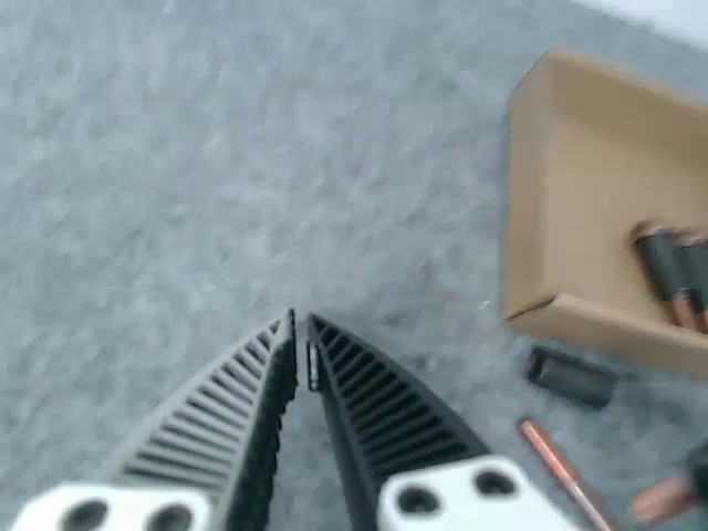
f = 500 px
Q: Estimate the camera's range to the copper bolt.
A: It's 20.0 cm away.
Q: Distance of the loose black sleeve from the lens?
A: The camera is 21.1 cm from the loose black sleeve.
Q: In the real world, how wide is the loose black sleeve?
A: I'd put it at 1.9 cm.
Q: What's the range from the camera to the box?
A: Estimated at 21.6 cm.
